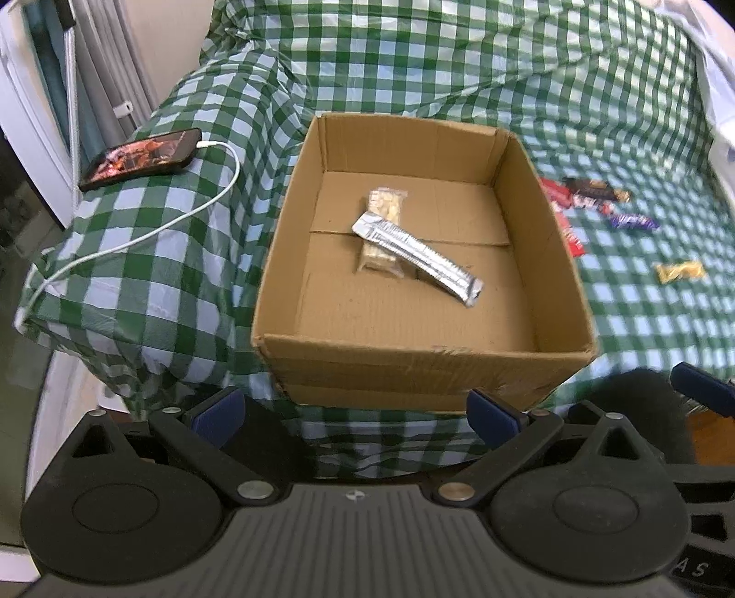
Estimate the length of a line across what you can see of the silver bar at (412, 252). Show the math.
Actual span ≈ 16.1 cm
Opposite edges: (359, 218), (478, 296)
Span in pixels = √((478 - 359)² + (296 - 218)²) = 142 px
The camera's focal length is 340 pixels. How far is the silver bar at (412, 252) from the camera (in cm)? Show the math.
Depth = focal length · actual span / span in pixels = 340 · 16.1 / 142 = 38.5 cm
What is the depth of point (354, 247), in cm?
41.2
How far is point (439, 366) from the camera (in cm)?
24.8
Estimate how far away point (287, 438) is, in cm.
36.0
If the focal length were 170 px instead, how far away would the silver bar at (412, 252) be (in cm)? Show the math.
Depth = focal length · actual span / span in pixels = 170 · 16.1 / 142 = 19.3 cm
